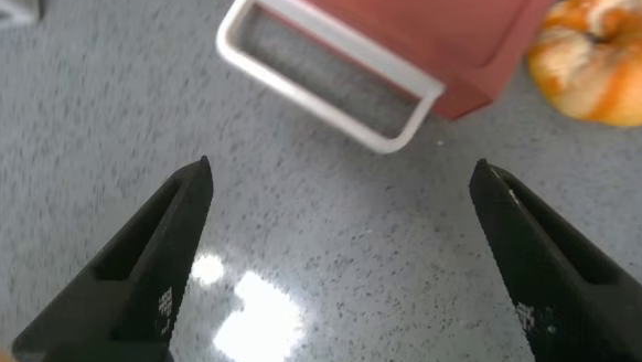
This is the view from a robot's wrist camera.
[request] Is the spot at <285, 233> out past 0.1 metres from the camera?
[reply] Yep
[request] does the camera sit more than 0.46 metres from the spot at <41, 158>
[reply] Nope
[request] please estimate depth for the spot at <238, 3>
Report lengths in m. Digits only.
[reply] 0.240
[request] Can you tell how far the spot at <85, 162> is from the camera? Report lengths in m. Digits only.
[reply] 0.280
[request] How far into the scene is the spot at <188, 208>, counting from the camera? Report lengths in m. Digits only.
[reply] 0.105
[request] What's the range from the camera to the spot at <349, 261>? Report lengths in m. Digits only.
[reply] 0.280
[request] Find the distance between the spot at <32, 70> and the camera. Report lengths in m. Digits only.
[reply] 0.282
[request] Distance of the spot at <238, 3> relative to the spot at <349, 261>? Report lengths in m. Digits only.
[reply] 0.201
